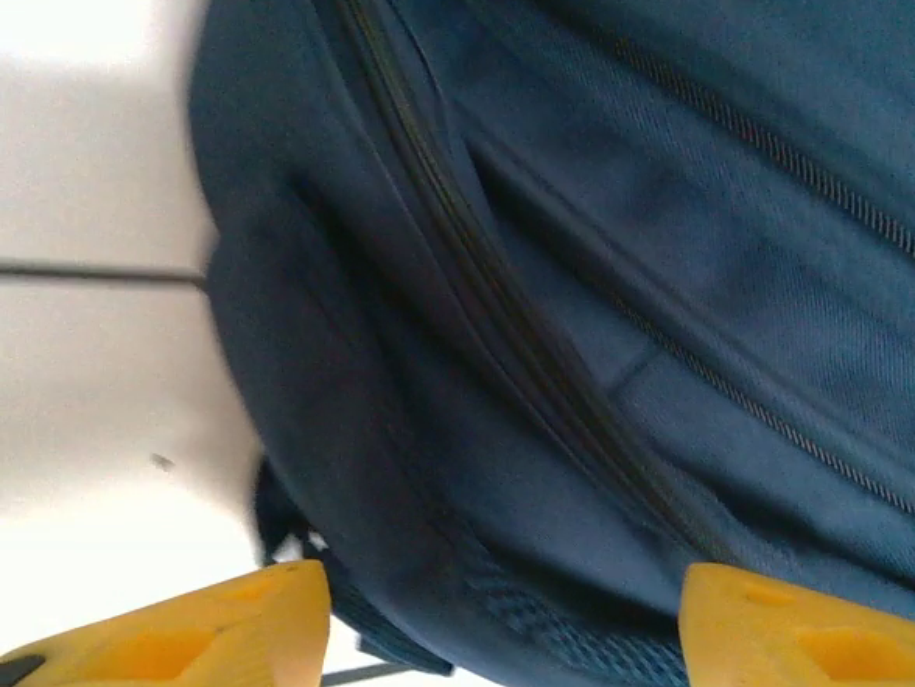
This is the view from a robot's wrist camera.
<question>Is the backpack at (602, 288) currently left of the gripper? Format: JSON</question>
<answer>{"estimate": false}</answer>
<question>To place the zip at (579, 405) at the backpack at (602, 288), would a person move it down or up in the picture? Format: JSON</question>
<answer>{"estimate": "up"}</answer>
<question>Based on the image, should the gripper go left or right to retreat from the zip at (579, 405)? Format: JSON</question>
<answer>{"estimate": "left"}</answer>
